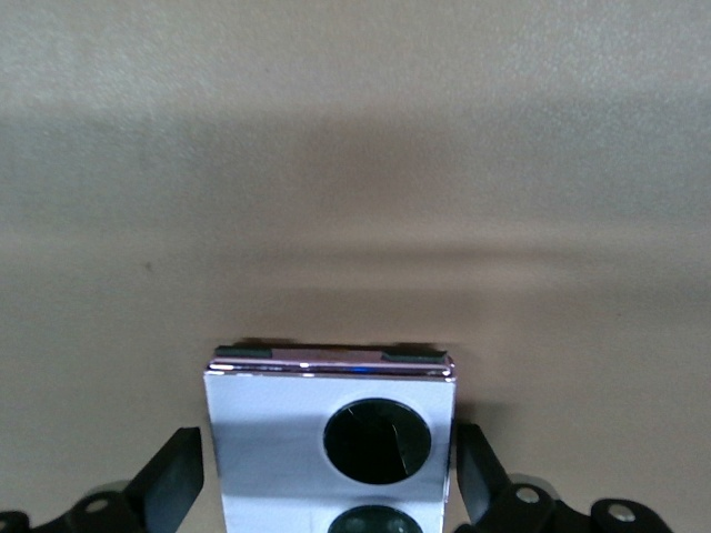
The spot at column 394, row 62 and the pale lilac-white flip phone located at column 267, row 433 are 11.0 cm apart.
The distance between the lens and the spot at column 403, row 137 is 11.2 cm.
From the spot at column 330, row 139 to the spot at column 560, row 44 it is 6.0 cm.
From the lens, the pale lilac-white flip phone located at column 267, row 433 is about 13.0 cm away.
